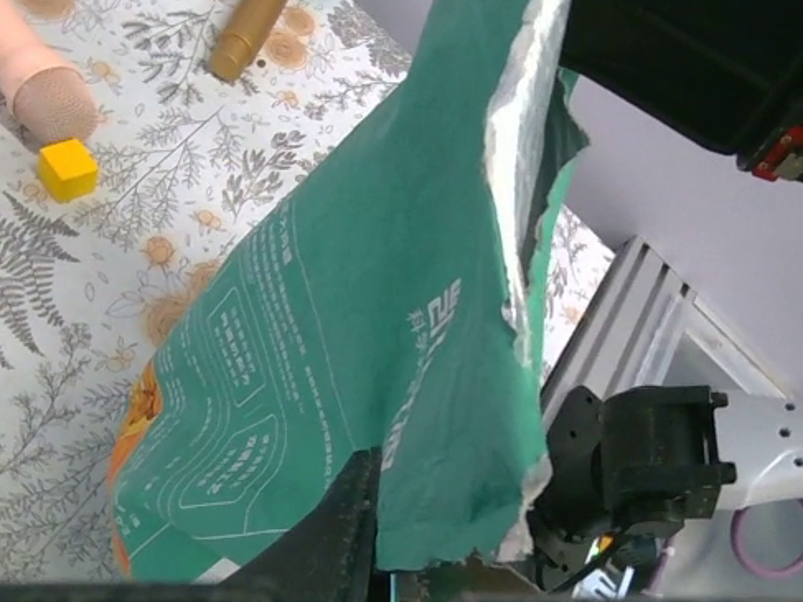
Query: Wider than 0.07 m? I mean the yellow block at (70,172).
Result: Nope
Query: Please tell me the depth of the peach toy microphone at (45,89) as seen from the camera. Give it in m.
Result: Approximately 0.427 m
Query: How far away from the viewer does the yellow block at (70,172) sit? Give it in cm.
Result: Approximately 43.2 cm
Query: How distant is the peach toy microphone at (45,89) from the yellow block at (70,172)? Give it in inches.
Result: Approximately 2.0 in
